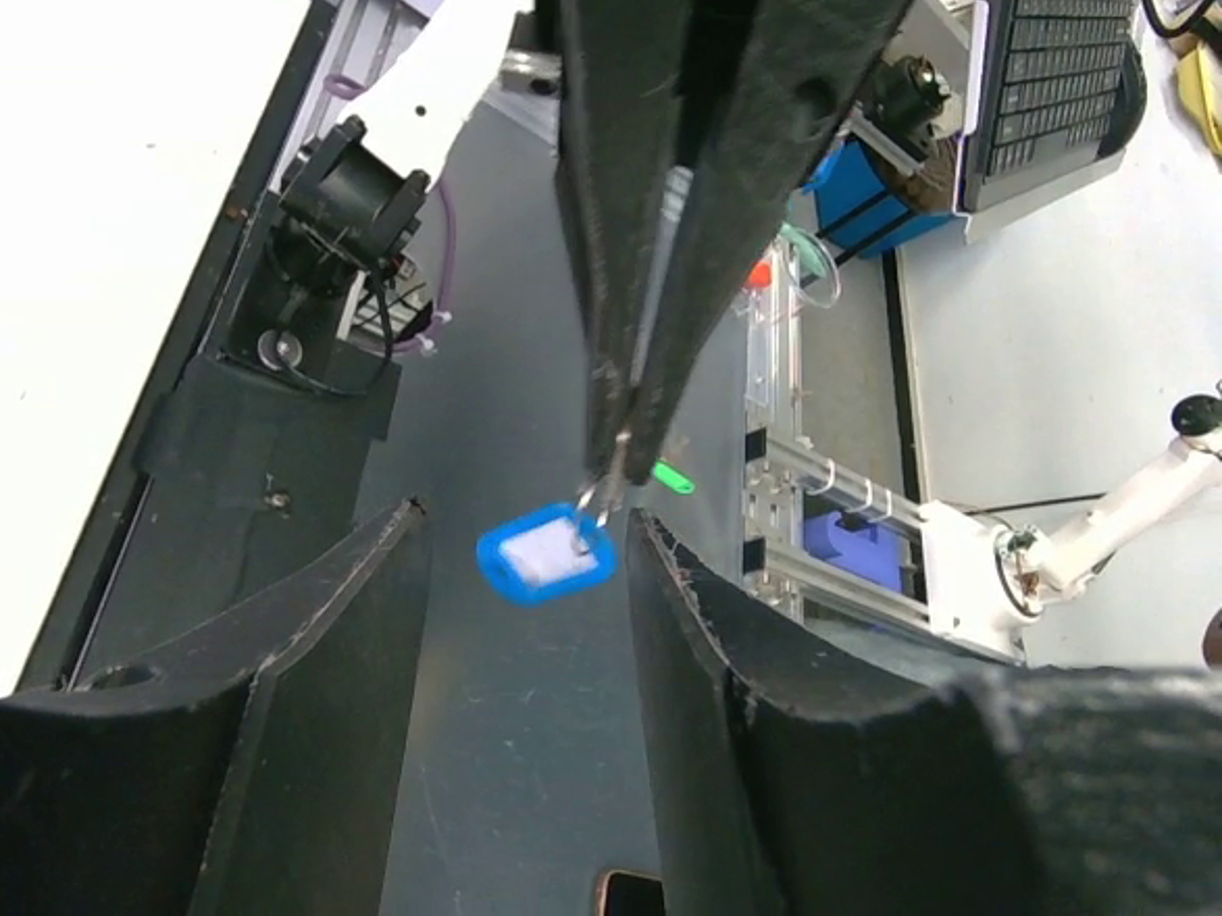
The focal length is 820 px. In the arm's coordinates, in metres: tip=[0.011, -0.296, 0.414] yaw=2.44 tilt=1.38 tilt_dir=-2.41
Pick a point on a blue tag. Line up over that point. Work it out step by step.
Blue tag: pixel (552, 552)
Spot straight below the gripper: (120, 708)
Error right in the image ≈ 0.032 m
Error up in the image ≈ 0.009 m
Image right, in the arm's axes = (cos(yaw), sin(yaw)) = (cos(2.44), sin(2.44)) = (-0.764, 0.645)
Image up, in the arm's axes = (-sin(yaw), cos(yaw)) = (-0.645, -0.764)
Move = error right × image right + error up × image up = 0.032 × (-0.764, 0.645) + 0.009 × (-0.645, -0.764) = (-0.030, 0.014) m
Goal = tip + move = (0.011, -0.296) + (-0.030, 0.014) = (-0.019, -0.282) m
Length of the move = √((-0.030)² + 0.014²) = 0.033 m
Lined up to begin with (within 0.02 m)? 0.033 ≥ 0.02, so no
